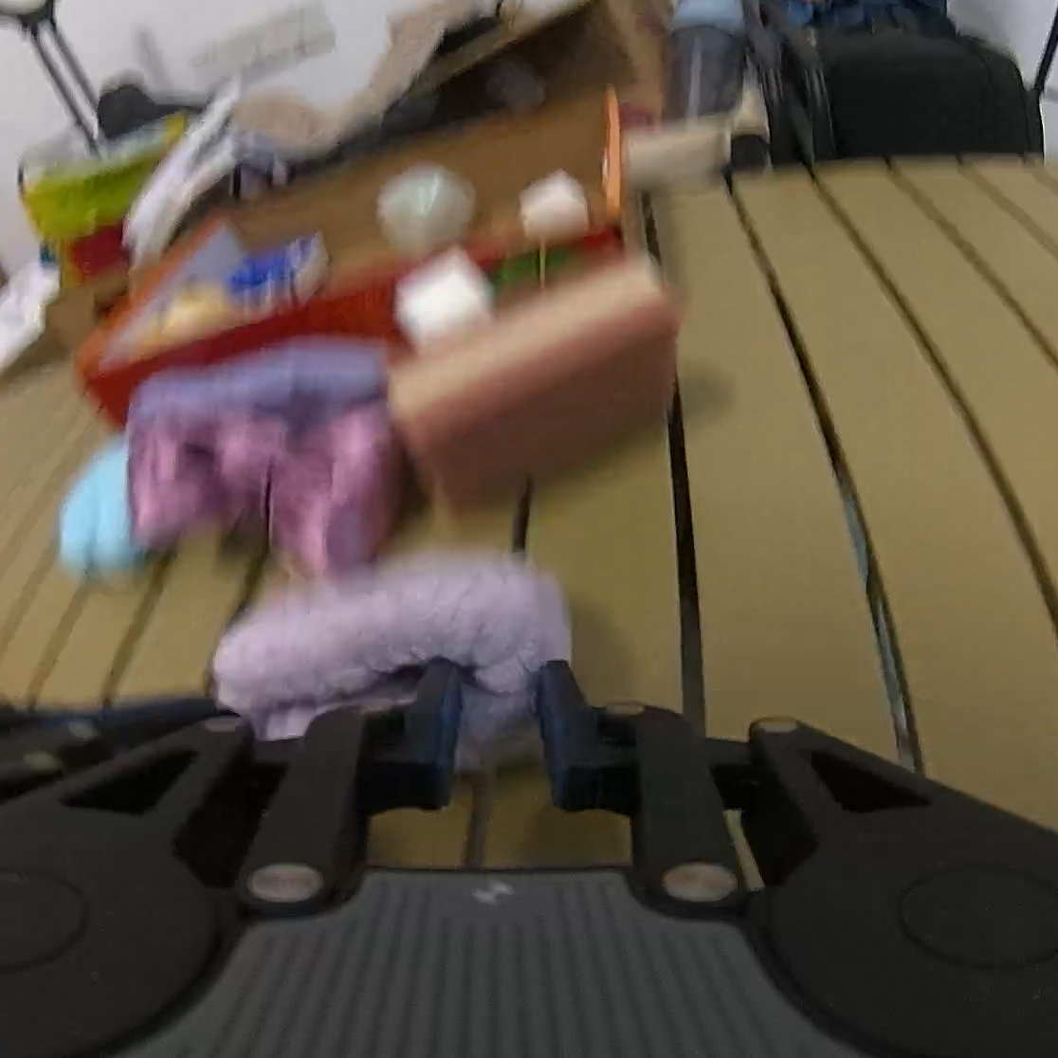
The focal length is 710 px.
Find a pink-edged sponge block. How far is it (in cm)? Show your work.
Location: (505, 405)
Endpoints: (410, 452), (679, 318)
Size in the image = sqrt((679 - 410)^2 + (452 - 318)^2) = 301 px
True size: about 9.5 cm
Distance from the camera = focal length * true size / size in the image = 710 * 9.5 / 301 = 22.4 cm
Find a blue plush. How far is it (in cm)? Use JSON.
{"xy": [95, 512], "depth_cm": 30.2}
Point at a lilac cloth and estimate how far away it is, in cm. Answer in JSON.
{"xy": [327, 486], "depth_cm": 25.0}
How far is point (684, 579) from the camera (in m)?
0.227
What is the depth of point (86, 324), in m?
0.564
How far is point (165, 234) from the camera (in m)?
0.502
